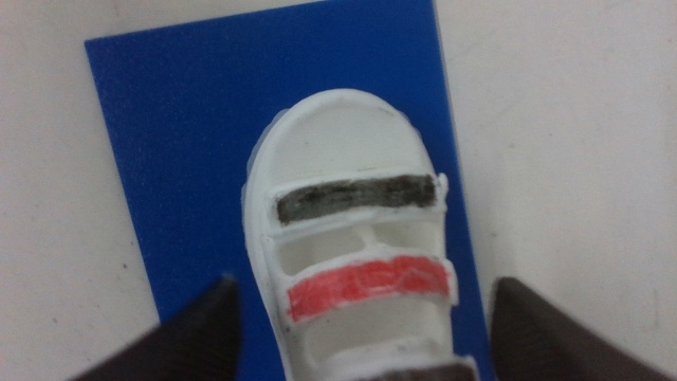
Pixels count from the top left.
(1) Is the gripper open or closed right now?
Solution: It looks open.
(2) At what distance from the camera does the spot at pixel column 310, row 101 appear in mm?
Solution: 129 millimeters.
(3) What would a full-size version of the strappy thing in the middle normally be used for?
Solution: It would normally be worn on the foot to protect it while walking.
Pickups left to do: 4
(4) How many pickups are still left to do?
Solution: There are 4 pickups left to do.
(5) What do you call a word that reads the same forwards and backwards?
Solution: A palindrome.
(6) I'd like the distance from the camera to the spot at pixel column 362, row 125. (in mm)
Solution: 122 millimeters.
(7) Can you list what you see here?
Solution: I see a white sandal-like object with dark and red straps, a flat blue rectangle, a pale surface and two blurry dark gripper fingers.
